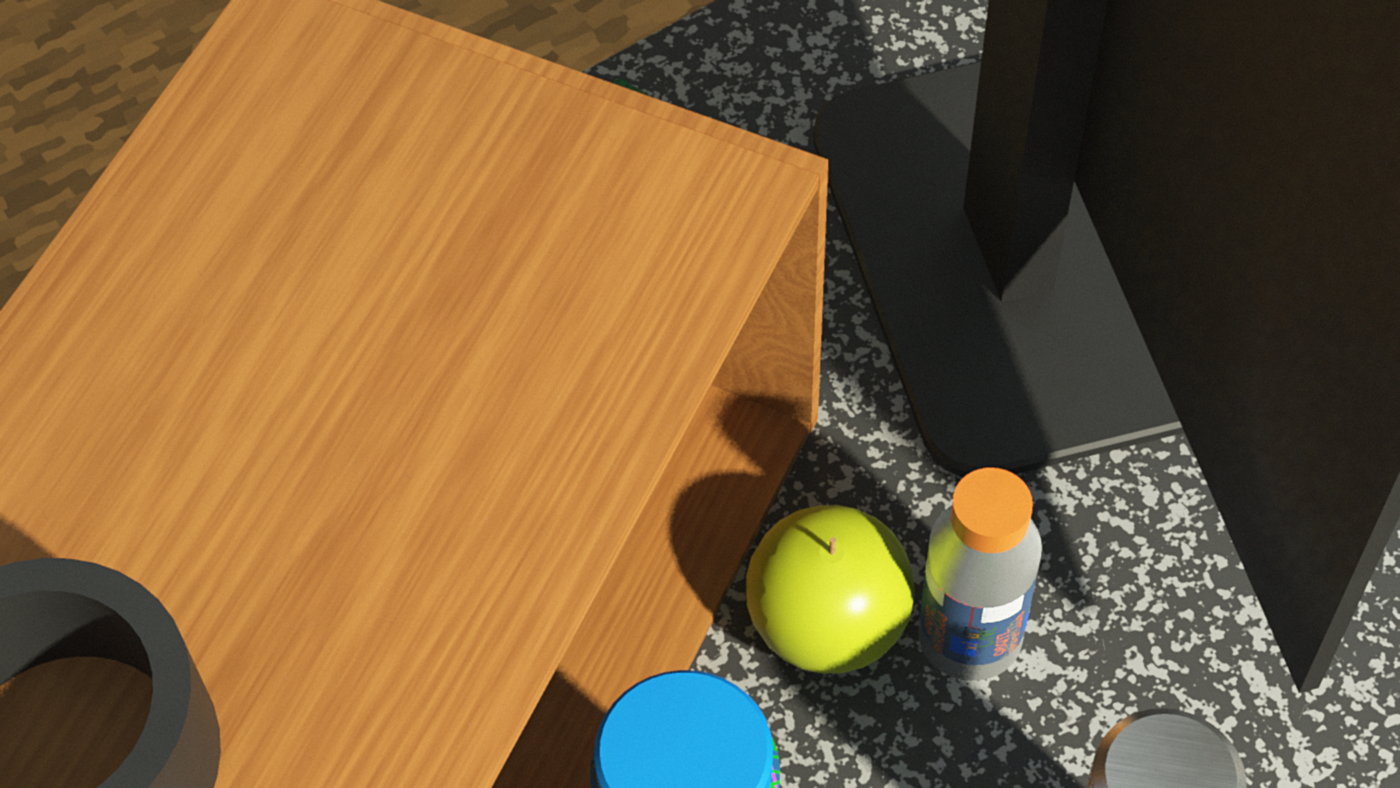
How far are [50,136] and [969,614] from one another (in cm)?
125.8

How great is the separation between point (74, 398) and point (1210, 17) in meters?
0.419

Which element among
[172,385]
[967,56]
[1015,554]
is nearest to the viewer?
[172,385]

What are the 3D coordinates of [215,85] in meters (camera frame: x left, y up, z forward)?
(0.188, 0.120, 0.920)

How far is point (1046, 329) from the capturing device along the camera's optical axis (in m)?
1.064

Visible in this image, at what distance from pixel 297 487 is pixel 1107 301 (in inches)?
16.29

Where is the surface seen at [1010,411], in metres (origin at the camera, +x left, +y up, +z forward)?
(-0.136, -0.008, 1.042)

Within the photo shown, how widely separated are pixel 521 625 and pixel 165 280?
0.197m

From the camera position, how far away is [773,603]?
94.9 cm

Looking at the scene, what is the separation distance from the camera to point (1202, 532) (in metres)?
1.020

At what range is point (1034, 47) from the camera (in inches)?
36.65

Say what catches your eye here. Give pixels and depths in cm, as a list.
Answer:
- bottle [980, 577]: 91.4 cm

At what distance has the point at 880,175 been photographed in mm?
1112

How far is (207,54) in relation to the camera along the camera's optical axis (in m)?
0.929

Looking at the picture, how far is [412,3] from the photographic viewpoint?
2.041 meters

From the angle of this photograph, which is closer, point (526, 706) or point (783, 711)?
point (526, 706)

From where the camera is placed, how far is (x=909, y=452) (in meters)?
1.044

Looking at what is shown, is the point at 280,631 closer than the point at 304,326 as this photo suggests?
Yes
